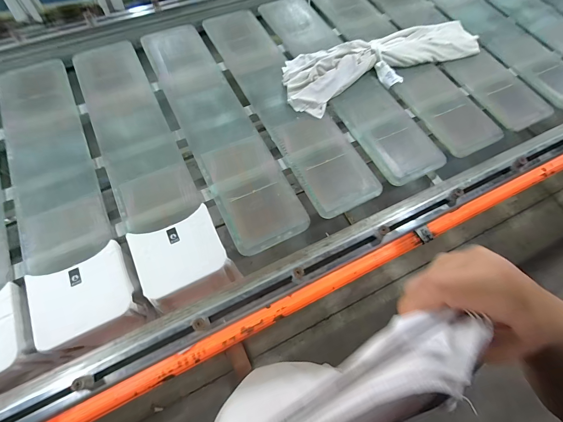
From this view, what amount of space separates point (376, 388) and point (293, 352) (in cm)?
134.6

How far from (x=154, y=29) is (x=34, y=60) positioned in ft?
1.326

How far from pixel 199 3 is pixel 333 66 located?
60.3cm

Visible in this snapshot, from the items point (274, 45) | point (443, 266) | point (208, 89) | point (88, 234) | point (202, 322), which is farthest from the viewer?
point (274, 45)

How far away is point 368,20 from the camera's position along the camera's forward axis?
3.914 ft

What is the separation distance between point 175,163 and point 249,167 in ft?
0.685

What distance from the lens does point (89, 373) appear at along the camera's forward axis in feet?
1.788

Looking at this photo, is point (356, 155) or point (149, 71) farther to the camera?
point (149, 71)

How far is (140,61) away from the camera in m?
0.964

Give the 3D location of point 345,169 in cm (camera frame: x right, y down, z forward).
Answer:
(18.1, -11.8, 80.7)

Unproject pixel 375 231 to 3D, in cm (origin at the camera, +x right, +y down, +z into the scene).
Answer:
(22.9, 5.0, 68.9)

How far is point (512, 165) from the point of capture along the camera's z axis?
0.790 meters

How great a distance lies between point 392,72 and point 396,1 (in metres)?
0.519

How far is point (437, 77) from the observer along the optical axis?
39.66 inches

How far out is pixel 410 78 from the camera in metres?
0.980

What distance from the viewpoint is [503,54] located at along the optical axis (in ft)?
3.533

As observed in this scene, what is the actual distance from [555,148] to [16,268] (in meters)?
1.456

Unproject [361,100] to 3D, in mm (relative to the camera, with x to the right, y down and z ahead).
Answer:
(254, -353, 905)

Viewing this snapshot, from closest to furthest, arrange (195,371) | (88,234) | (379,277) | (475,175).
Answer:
1. (88,234)
2. (475,175)
3. (195,371)
4. (379,277)

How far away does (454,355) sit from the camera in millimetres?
164

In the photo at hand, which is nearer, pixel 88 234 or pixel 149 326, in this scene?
pixel 149 326

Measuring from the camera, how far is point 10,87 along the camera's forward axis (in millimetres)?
893

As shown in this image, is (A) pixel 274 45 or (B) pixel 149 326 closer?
(B) pixel 149 326
